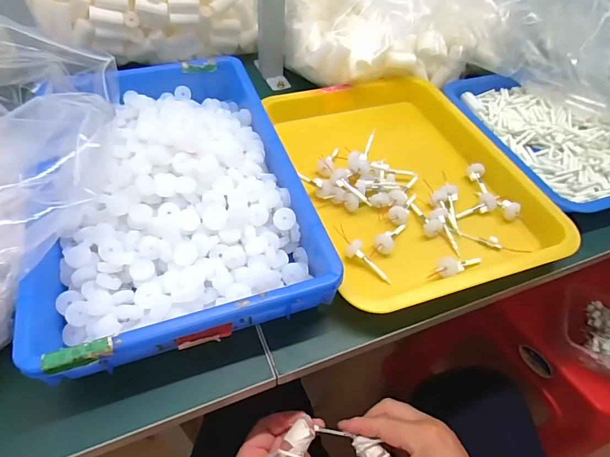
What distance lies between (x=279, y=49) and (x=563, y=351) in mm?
622

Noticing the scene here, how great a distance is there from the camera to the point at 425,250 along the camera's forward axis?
0.420 m

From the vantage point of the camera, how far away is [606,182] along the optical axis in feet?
1.618

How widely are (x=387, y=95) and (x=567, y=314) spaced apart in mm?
433

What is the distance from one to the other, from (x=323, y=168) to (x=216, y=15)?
0.278 m

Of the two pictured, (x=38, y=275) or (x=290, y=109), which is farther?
(x=290, y=109)

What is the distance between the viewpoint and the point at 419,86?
566mm

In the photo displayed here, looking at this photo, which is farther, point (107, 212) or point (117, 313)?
point (107, 212)

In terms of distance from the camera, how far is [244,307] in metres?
0.306

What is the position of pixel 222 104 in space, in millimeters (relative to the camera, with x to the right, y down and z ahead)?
(-110, -166, 532)

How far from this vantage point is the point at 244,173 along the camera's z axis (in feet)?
1.330

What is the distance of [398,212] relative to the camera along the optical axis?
43.6 centimetres

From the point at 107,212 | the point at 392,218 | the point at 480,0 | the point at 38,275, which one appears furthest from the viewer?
the point at 480,0

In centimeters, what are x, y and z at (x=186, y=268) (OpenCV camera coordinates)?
(-10.3, 3.5, 34.4)

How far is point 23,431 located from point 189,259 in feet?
0.618

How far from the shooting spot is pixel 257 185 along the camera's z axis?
0.399 meters

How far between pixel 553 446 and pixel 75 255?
0.757m

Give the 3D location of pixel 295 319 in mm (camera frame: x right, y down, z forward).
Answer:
(-9, 85, 374)

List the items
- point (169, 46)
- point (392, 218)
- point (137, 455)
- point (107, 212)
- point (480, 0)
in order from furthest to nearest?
1. point (137, 455)
2. point (169, 46)
3. point (480, 0)
4. point (392, 218)
5. point (107, 212)

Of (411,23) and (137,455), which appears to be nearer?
(411,23)

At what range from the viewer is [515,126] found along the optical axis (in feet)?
1.768

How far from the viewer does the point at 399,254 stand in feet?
1.362

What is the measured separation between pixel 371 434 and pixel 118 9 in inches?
22.46
